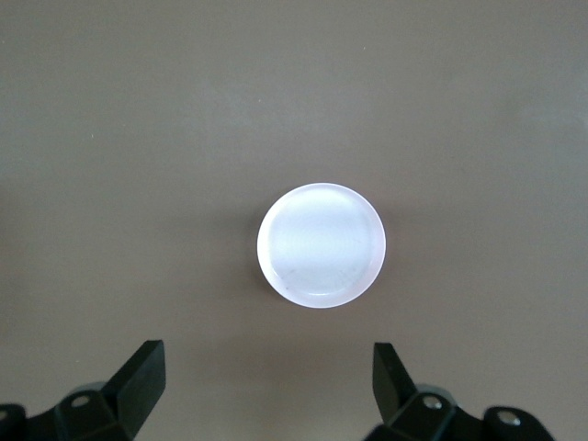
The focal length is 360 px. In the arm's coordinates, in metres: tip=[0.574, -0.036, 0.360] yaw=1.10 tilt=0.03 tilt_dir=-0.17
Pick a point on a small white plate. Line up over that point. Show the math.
Small white plate: pixel (322, 239)
Going straight down, the gripper lands at: (284, 227)
Error right in the image ≈ 0.056 m
Error up in the image ≈ -0.019 m
Image right, in the arm's axes = (cos(yaw), sin(yaw)) = (cos(1.10), sin(1.10)) = (0.454, 0.891)
Image up, in the arm's axes = (-sin(yaw), cos(yaw)) = (-0.891, 0.454)
Move = error right × image right + error up × image up = 0.056 × (0.454, 0.891) + (-0.019) × (-0.891, 0.454) = (0.042, 0.041) m
Goal = tip + move = (0.574, -0.036) + (0.042, 0.041) = (0.616, 0.005) m
Distance to move = √(0.042² + 0.041²) = 0.059 m
Lined up to begin with (within 0.02 m)? 0.059 ≥ 0.02, so no
